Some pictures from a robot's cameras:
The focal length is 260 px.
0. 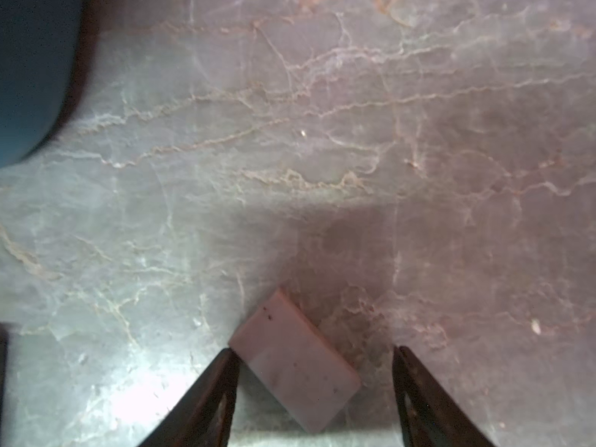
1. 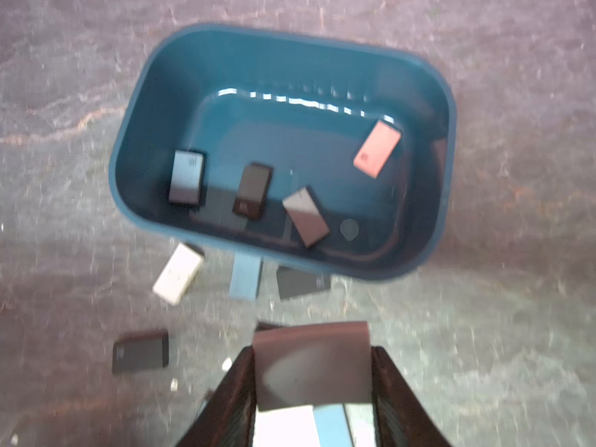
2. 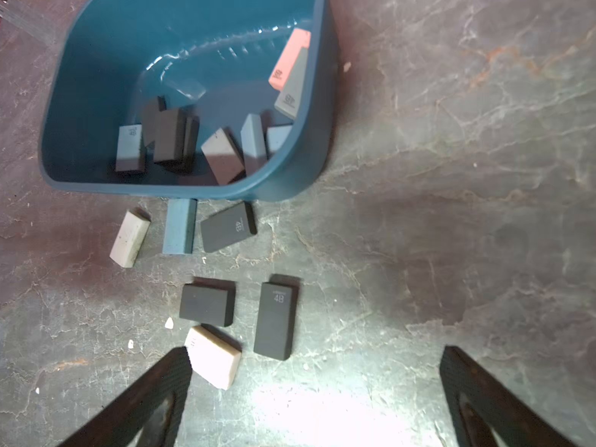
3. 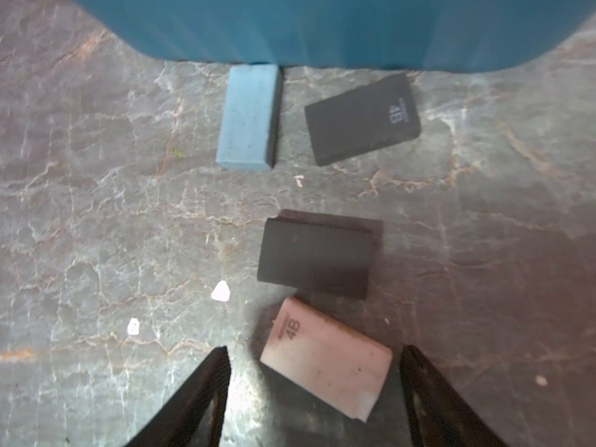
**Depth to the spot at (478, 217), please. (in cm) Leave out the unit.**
9.5

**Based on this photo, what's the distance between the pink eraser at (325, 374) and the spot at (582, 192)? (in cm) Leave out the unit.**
11.3

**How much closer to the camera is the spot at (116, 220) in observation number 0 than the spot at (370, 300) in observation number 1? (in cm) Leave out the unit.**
11.9

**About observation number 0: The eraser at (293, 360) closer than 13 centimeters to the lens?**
Yes

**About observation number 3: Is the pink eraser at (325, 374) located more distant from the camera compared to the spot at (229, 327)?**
No

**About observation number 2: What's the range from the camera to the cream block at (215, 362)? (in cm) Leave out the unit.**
19.0

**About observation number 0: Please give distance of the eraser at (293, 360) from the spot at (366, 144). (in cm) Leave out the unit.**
8.2

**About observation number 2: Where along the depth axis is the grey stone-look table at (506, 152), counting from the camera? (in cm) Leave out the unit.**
13.8

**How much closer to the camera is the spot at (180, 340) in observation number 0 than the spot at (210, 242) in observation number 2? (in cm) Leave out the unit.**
10.5

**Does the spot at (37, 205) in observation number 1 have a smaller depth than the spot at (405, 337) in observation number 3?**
No

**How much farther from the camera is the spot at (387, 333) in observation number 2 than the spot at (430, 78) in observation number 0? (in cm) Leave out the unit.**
5.0

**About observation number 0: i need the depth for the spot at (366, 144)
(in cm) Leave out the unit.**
10.3

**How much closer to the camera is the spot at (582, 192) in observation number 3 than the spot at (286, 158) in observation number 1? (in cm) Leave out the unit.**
16.4

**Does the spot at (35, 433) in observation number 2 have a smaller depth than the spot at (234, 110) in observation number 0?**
No

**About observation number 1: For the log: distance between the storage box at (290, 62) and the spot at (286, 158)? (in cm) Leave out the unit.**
7.7

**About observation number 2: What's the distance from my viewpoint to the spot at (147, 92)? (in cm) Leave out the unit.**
27.7

